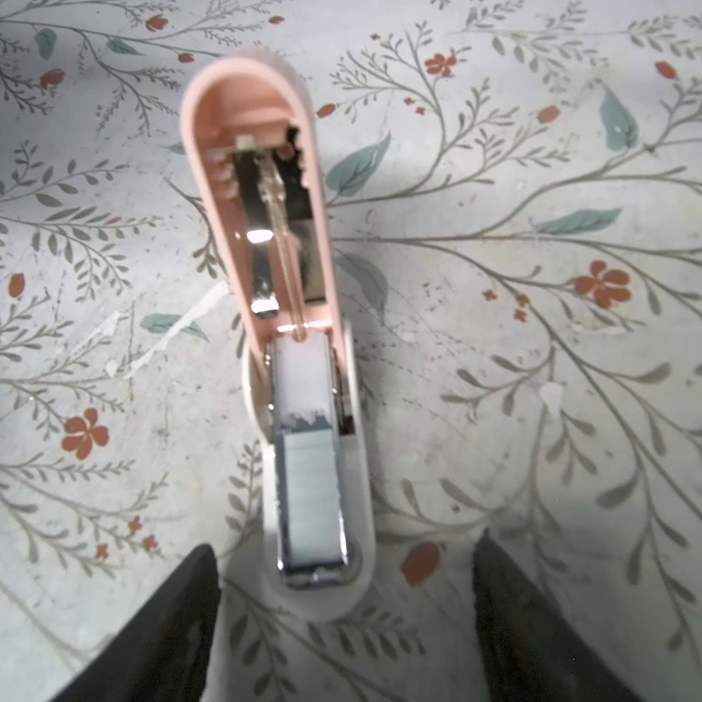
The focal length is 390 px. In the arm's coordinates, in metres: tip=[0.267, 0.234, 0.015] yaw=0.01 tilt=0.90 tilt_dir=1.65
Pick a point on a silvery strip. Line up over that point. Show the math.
Silvery strip: at (310, 486)
Spot straight below the gripper: (341, 566)
Offset right in the image ≈ -0.007 m
Offset up in the image ≈ 0.016 m
Image right, in the arm's axes = (cos(yaw), sin(yaw)) = (cos(0.01), sin(0.01)) = (1.000, 0.010)
Image up, in the arm's axes = (-sin(yaw), cos(yaw)) = (-0.010, 1.000)
Move = offset right × image right + offset up × image up = -0.007 × (1.000, 0.010) + 0.016 × (-0.010, 1.000) = (-0.007, 0.016) m
New position = tip + move = (0.267, 0.234) + (-0.007, 0.016) = (0.260, 0.250) m
Length of the move = √((-0.007)² + 0.016²) = 0.017 m
Already lined up (within 0.02 m)? 0.017 < 0.02, so yes
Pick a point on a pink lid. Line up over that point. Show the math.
Pink lid: at (255, 182)
Spot straight below the gripper: (341, 566)
Offset right in the image ≈ -0.012 m
Offset up in the image ≈ 0.066 m
Image right, in the arm's axes = (cos(yaw), sin(yaw)) = (cos(0.01), sin(0.01)) = (1.000, 0.010)
Image up, in the arm's axes = (-sin(yaw), cos(yaw)) = (-0.010, 1.000)
Move = offset right × image right + offset up × image up = -0.012 × (1.000, 0.010) + 0.066 × (-0.010, 1.000) = (-0.013, 0.066) m
New position = tip + move = (0.267, 0.234) + (-0.013, 0.066) = (0.254, 0.300) m
Length of the move = √((-0.013)² + 0.066²) = 0.067 m
Already lined up (within 0.02 m)? 0.067 ≥ 0.02, so no
